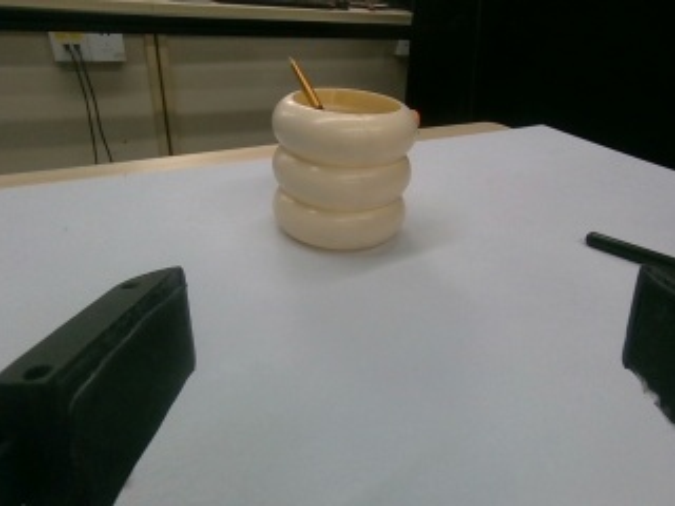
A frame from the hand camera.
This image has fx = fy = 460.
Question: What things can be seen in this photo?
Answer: A cream ringed cup holding a thin gold-coloured stick, a dark pen-like stick, a white tabletop, two dark gripper fingers, and a wall socket with cables are in view.

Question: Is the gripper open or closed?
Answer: It is open.

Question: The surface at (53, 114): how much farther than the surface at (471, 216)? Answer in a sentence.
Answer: The surface at (53, 114) is 878 millimetres farther back.

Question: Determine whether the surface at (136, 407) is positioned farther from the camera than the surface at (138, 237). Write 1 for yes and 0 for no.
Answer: 0

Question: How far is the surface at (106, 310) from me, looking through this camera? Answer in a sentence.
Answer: It's roughly 71 millimetres from the lens.

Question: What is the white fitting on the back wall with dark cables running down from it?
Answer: A wall socket

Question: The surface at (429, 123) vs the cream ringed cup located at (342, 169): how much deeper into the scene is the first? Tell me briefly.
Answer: Something like 1244 millimetres.

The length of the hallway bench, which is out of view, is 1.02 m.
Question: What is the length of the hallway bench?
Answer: The hallway bench is 1.02 m long.

